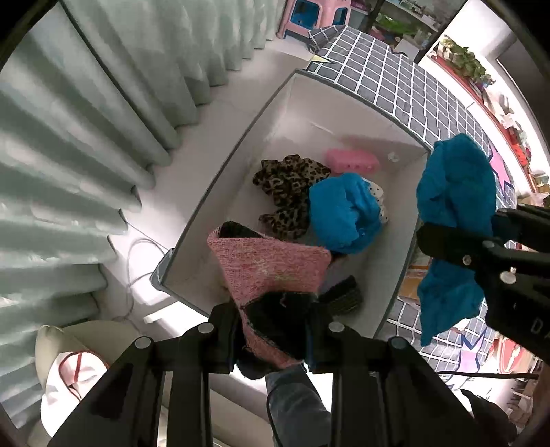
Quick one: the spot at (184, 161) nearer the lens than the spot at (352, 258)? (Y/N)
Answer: N
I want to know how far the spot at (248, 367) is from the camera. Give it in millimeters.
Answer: 75 mm
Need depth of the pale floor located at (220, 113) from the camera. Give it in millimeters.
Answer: 854 mm
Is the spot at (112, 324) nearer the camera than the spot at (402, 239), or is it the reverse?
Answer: the spot at (402, 239)
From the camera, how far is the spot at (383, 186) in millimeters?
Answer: 278 mm
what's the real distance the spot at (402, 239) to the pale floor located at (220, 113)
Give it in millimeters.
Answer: 945 mm
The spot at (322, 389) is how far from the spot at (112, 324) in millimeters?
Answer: 909 mm
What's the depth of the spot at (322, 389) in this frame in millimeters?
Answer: 738 mm
